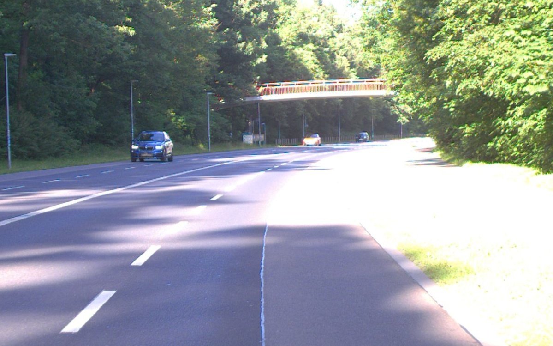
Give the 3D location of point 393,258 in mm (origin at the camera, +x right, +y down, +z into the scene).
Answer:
(1482, 1075, 20026)

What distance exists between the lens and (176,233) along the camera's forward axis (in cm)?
2416

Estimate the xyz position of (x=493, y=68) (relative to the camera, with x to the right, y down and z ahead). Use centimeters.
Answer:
(729, -348, 5312)

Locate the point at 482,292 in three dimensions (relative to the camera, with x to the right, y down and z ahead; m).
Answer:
(2.02, 1.16, 15.51)

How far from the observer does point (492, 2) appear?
50592 mm

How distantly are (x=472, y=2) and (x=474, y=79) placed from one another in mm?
4170

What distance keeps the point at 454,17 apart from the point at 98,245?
32042 mm

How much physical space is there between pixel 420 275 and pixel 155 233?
23.6 feet

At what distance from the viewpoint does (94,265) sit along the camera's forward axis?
1826cm

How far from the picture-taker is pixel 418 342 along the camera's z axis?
12.1 meters

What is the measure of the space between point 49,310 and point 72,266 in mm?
4534

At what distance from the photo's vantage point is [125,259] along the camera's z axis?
19067 mm

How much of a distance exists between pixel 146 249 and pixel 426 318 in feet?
26.1

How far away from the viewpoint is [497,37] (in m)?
46.8

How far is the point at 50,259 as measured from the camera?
744 inches

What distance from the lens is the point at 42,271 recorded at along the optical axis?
1740 centimetres

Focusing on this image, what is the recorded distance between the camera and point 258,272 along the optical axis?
17.6 m
